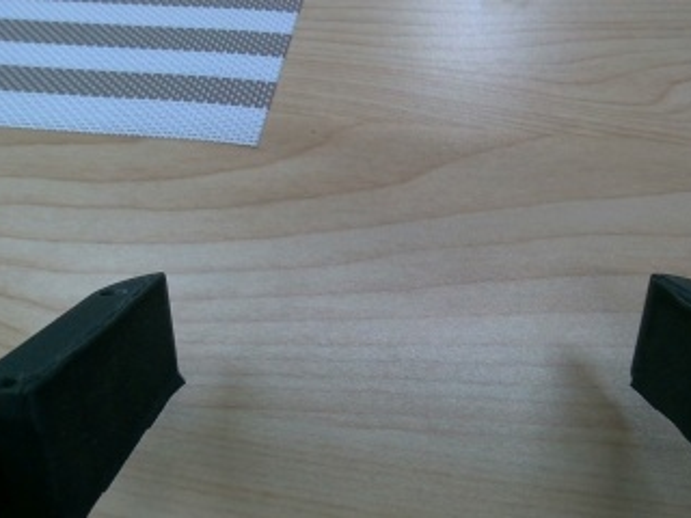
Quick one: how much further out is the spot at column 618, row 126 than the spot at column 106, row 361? That's about 66 millimeters.
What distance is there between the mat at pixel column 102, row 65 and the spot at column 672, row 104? Just about 181 millimeters.
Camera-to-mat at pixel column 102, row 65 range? I'd say 158 millimeters.
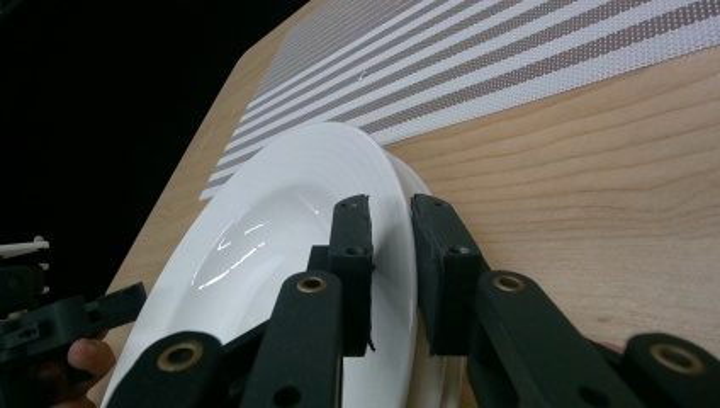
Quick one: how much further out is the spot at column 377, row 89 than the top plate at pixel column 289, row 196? That's about 91 millimeters.
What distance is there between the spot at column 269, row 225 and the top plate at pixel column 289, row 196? Just about 28 millimeters.
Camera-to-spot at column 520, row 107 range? I'd say 176 millimeters.
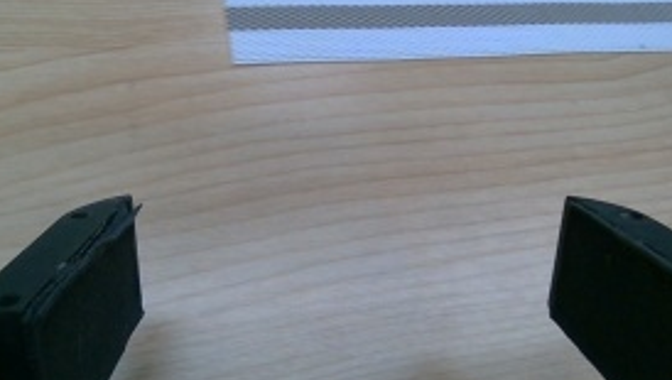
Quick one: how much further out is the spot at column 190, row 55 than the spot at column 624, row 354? That's about 72 millimeters.
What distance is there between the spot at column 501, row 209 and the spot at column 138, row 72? Just about 107 millimeters.
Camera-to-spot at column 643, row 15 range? I'd say 204 millimeters.
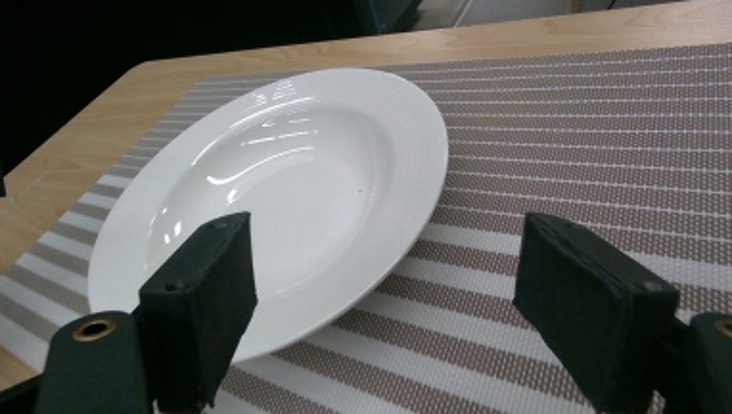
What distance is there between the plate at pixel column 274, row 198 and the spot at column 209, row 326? Just about 198 millimeters.
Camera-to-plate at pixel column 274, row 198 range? I'd say 266 millimeters.
